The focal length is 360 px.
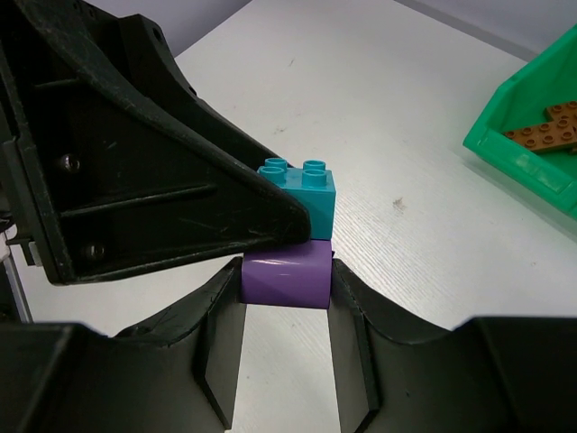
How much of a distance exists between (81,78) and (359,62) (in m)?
0.49

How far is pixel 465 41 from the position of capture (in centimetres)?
48.9

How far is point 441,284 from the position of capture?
13.90 inches

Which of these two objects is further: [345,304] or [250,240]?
[250,240]

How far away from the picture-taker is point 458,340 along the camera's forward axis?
1.48 inches

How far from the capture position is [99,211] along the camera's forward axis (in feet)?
0.36

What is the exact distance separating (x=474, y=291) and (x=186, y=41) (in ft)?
2.10

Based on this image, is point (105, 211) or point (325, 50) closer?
point (105, 211)

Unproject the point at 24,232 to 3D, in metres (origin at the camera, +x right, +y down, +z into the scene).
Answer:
(-0.080, 0.005, 0.108)

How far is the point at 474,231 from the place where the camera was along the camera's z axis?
36.9 cm

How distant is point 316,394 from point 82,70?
0.33m

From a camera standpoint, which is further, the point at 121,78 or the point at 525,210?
the point at 525,210

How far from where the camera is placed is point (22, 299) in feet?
1.53

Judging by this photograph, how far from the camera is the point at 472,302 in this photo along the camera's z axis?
1.112 feet

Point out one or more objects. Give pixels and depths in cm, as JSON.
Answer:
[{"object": "purple brick", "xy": [284, 273], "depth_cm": 12.4}]

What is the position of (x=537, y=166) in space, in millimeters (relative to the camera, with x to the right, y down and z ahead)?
(244, -47, 339)

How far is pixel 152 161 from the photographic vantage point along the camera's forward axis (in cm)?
11.0

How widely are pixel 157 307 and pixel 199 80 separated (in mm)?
373
